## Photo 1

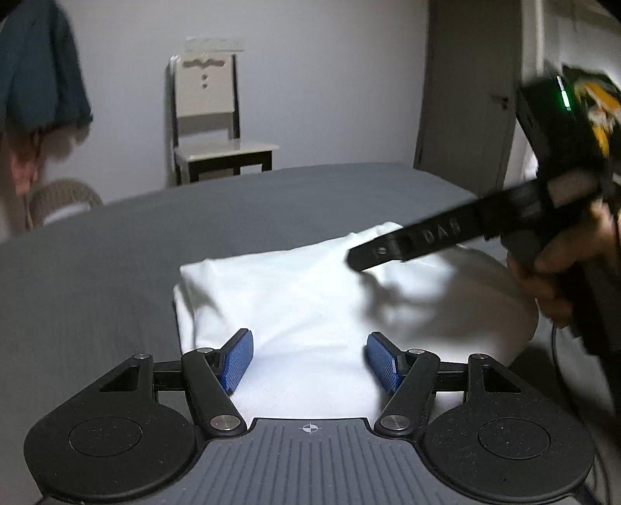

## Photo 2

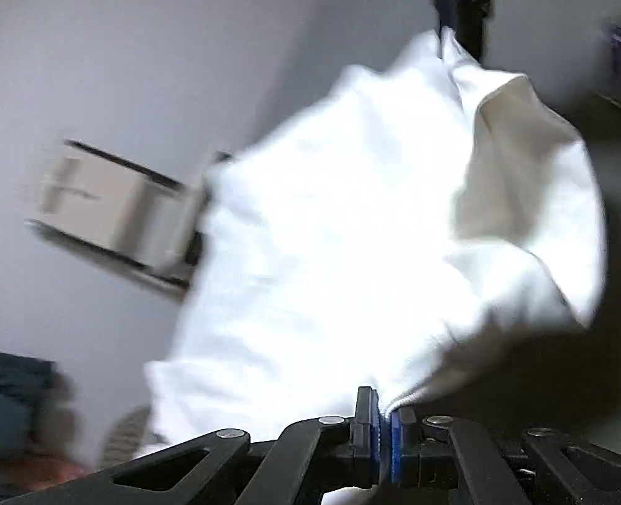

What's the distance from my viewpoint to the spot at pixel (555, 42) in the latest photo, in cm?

27 centimetres.

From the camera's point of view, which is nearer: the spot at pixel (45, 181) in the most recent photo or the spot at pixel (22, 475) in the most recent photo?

The spot at pixel (22, 475) in the most recent photo.

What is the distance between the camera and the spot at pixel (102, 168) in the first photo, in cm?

115 centimetres.

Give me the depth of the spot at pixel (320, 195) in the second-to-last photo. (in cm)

43 centimetres.

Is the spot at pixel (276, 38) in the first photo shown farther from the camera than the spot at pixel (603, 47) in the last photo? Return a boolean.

True

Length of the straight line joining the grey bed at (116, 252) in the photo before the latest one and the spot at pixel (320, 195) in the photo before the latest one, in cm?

29 centimetres.

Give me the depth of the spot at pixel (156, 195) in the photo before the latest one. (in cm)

41 centimetres.

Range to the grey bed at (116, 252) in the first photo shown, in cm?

26 centimetres.

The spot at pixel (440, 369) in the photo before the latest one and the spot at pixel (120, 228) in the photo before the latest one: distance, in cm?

36 centimetres.

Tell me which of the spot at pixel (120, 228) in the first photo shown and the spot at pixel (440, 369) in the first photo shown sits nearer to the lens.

The spot at pixel (440, 369) in the first photo shown.

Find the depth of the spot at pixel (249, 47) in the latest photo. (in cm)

208 centimetres.

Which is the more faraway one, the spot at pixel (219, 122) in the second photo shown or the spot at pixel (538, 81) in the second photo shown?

The spot at pixel (219, 122) in the second photo shown.

